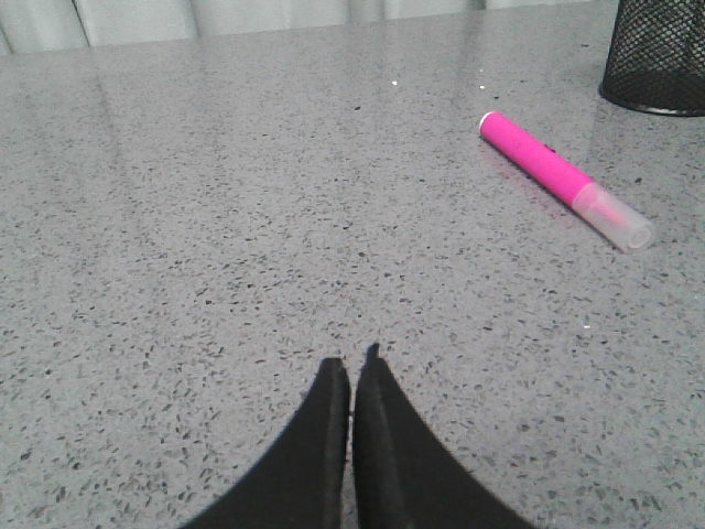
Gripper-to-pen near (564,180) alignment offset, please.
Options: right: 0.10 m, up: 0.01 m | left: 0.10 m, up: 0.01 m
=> right: 0.10 m, up: 0.01 m
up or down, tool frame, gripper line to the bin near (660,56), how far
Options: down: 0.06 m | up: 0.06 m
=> up: 0.06 m
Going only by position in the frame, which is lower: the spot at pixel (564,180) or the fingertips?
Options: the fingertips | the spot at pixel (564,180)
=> the fingertips
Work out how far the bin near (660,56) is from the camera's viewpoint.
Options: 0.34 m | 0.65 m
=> 0.34 m
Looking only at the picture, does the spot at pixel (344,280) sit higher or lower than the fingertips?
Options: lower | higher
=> higher
